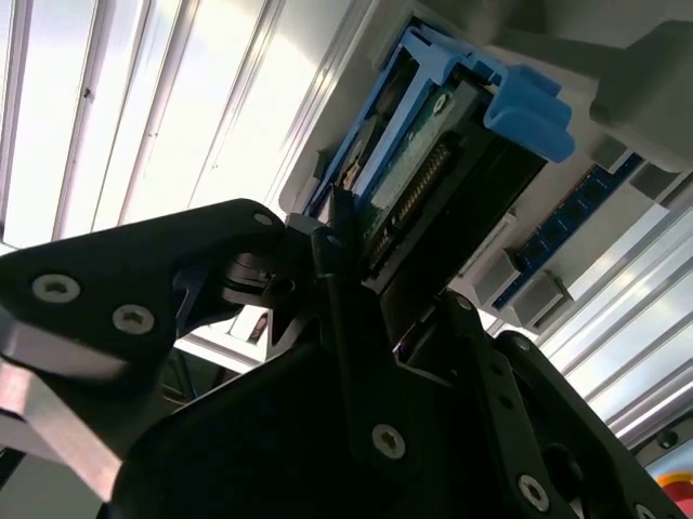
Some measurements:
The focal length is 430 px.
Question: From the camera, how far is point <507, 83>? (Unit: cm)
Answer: approx. 8.8 cm

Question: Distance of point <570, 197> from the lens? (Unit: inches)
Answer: approx. 10.4 in

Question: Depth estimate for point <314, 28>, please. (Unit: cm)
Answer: approx. 23.1 cm

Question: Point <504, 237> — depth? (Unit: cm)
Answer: approx. 27.5 cm

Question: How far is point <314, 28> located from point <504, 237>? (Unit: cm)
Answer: approx. 16.8 cm

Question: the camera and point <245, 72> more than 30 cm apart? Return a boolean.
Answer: false

